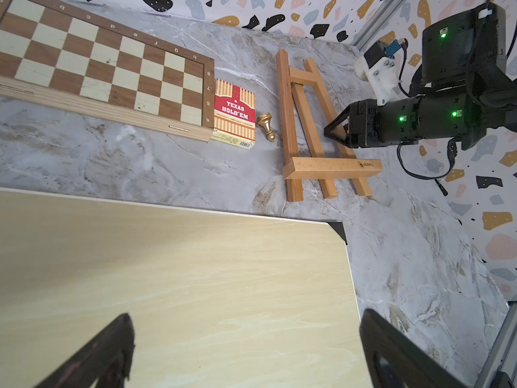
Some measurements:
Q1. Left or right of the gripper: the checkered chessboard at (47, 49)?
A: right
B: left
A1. B

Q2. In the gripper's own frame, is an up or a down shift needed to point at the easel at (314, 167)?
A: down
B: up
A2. A

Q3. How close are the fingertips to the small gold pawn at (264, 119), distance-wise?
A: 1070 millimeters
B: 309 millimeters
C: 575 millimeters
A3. B

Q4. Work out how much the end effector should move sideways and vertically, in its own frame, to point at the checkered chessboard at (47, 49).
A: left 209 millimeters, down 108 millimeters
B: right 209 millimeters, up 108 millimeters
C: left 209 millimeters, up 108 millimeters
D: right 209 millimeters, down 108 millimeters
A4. C

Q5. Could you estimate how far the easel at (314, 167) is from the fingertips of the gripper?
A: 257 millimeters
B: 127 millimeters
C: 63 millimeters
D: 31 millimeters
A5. A

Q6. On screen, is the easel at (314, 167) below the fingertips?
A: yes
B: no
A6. B

